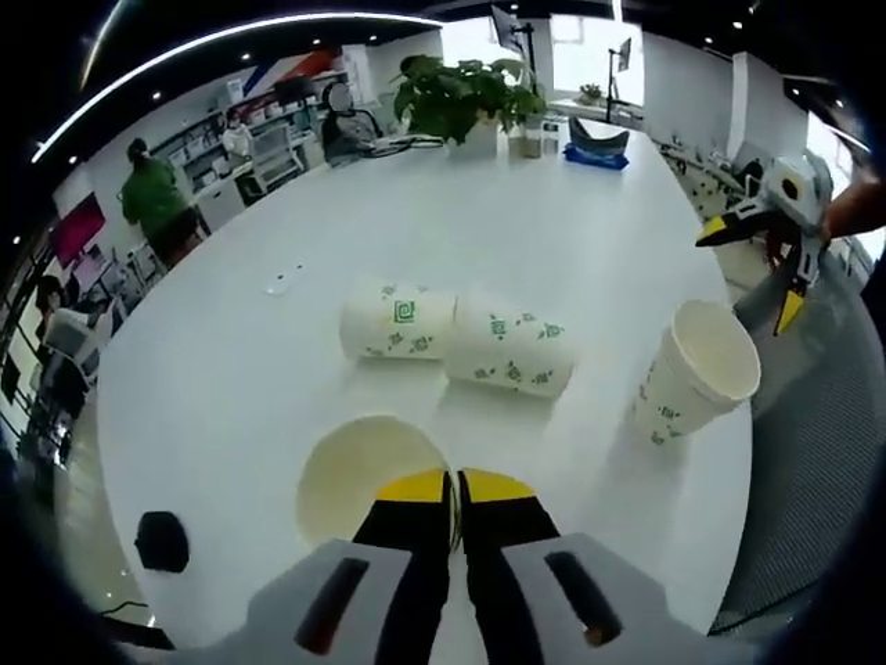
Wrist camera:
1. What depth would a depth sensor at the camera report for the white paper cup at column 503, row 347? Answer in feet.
about 0.6 feet
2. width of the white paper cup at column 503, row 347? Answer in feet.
about 0.2 feet
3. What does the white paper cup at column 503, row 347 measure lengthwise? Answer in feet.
about 0.3 feet
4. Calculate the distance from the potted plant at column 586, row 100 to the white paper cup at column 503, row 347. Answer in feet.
about 14.0 feet
